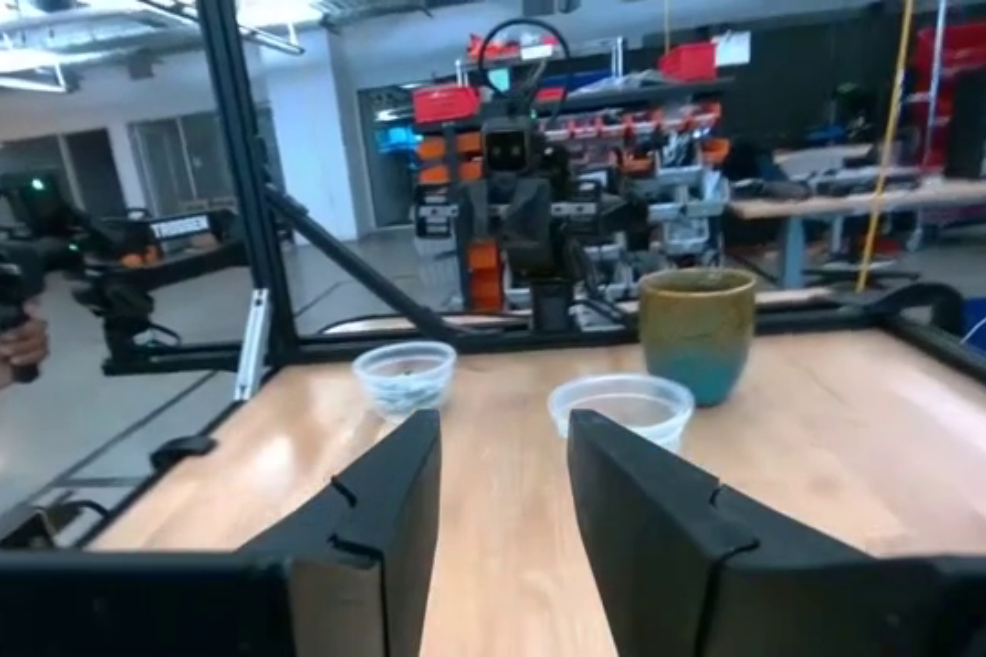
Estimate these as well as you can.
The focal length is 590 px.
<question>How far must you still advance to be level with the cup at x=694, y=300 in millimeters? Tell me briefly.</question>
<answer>370 millimetres or so.</answer>
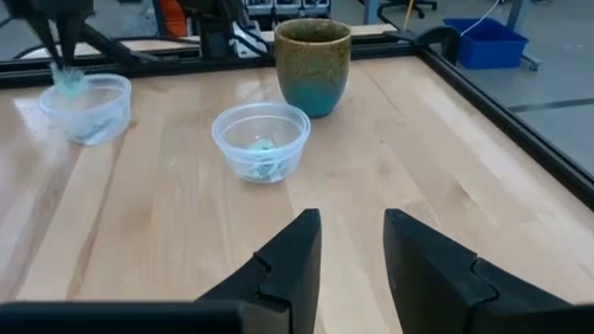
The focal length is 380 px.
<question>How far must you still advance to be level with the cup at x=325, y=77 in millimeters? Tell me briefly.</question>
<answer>385 millimetres or so.</answer>
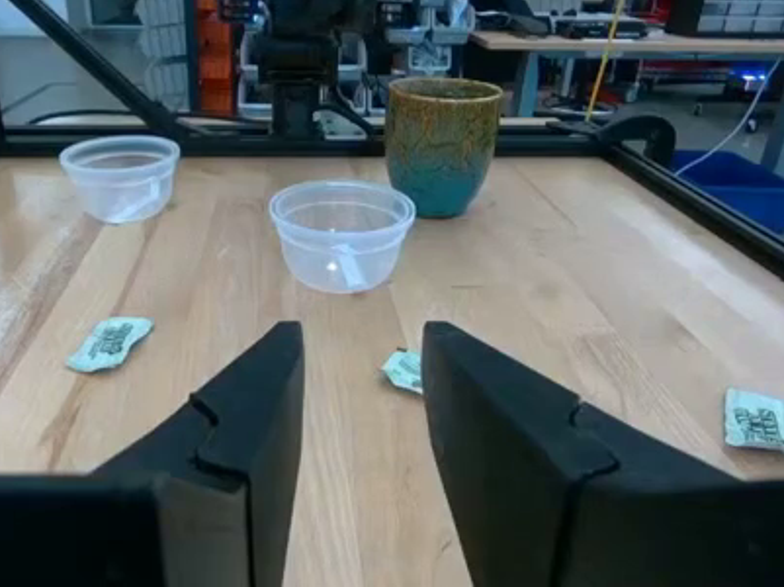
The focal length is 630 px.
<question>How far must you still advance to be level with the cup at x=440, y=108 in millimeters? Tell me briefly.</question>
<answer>419 millimetres or so.</answer>
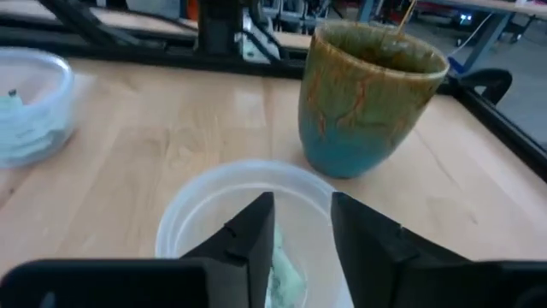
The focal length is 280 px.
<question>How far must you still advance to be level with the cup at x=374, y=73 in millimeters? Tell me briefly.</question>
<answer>76 millimetres or so.</answer>
